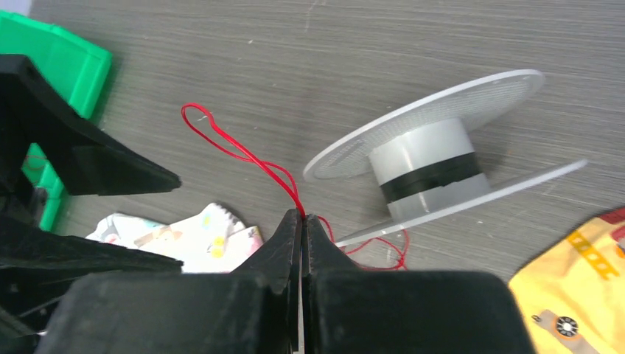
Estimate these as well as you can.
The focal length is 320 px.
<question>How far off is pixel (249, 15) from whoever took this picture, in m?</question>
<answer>about 0.449m</answer>
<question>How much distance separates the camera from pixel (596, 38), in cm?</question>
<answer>about 32.7cm</answer>
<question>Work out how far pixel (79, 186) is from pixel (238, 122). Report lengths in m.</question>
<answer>about 0.243m</answer>
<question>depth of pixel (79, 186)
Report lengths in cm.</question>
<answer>about 22.3cm</answer>
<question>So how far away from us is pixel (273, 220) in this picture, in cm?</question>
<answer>about 41.5cm</answer>
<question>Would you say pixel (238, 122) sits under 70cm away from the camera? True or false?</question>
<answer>true</answer>
